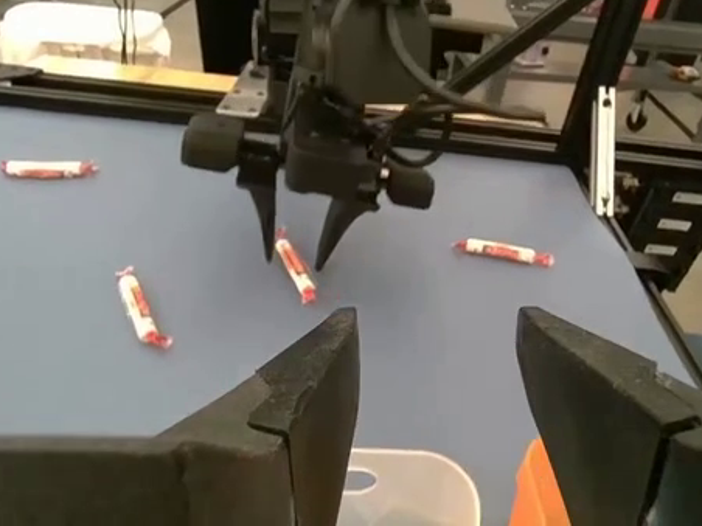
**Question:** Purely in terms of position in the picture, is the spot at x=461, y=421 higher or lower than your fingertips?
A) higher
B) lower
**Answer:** B)

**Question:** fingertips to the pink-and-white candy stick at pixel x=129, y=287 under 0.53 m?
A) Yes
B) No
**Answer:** A)

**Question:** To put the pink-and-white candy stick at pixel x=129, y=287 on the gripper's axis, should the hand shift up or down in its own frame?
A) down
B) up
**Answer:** A)

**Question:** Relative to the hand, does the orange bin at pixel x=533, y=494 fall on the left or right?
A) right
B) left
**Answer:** A)

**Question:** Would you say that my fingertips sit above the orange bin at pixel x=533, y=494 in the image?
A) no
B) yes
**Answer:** B)

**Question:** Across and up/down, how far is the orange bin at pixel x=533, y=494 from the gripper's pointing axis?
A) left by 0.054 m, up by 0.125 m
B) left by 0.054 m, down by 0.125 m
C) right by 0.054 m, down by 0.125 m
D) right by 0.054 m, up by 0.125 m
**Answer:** C)

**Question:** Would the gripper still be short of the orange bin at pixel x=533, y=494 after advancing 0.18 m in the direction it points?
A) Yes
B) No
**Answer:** B)

